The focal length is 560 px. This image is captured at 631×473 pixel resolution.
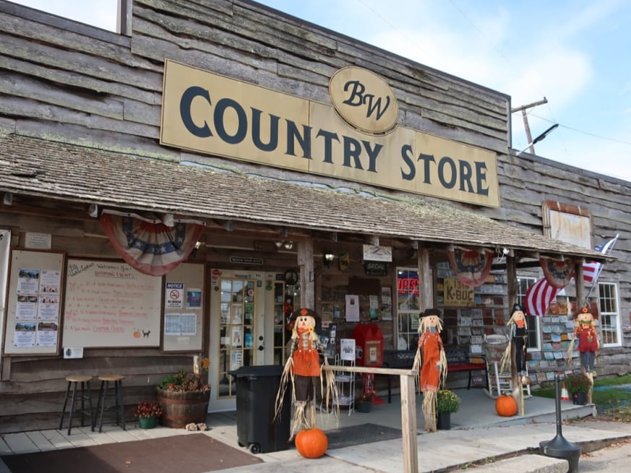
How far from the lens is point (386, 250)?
8232mm

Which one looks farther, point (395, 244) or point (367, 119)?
point (367, 119)

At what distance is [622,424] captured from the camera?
9.19 meters

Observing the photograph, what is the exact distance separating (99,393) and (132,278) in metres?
1.60

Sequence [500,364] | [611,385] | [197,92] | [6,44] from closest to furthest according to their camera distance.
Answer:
[6,44], [197,92], [500,364], [611,385]

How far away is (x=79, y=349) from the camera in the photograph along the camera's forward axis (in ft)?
24.3

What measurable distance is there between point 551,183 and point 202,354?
1027 cm

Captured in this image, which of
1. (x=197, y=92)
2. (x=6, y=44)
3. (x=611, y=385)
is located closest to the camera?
(x=6, y=44)

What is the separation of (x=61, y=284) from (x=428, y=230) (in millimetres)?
5322

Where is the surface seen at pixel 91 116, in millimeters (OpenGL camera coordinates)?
(-3192, 1709, -8015)

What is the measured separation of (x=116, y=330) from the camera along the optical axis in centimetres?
771

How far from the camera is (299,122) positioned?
394 inches

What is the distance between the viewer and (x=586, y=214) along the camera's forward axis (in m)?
15.2

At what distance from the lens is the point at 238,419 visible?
6711 mm

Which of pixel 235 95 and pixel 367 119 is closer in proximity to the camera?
pixel 235 95

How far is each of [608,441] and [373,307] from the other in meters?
4.44

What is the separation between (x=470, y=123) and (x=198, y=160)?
22.7ft

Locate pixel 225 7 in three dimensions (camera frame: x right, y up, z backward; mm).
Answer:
(-1505, 3845, -9457)

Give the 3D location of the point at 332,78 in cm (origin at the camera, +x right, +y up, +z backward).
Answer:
(33, 298, -1061)

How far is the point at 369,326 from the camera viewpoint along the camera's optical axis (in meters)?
9.76

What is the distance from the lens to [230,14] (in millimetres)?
9504

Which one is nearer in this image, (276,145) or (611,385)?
(276,145)

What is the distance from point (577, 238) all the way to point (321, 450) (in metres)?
11.3
